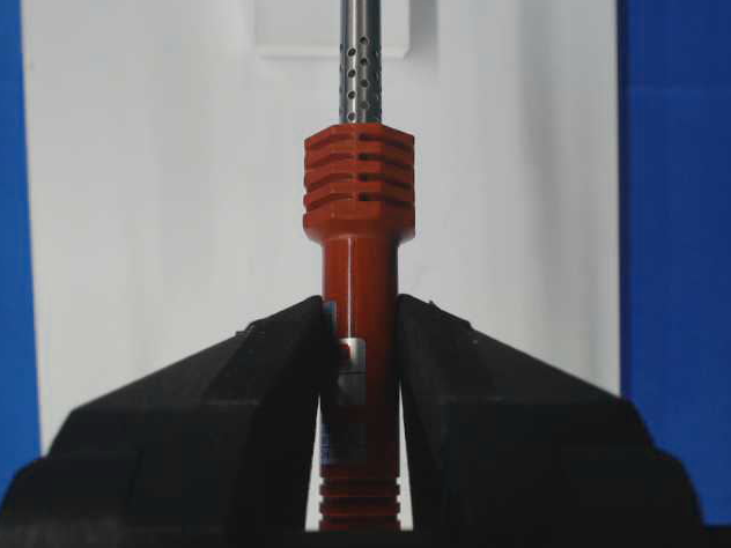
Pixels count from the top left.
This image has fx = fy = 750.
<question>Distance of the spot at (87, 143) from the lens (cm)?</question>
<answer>~28.7 cm</answer>
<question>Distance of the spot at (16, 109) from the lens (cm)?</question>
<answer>~28.7 cm</answer>
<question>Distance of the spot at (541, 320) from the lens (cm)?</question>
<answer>~30.4 cm</answer>
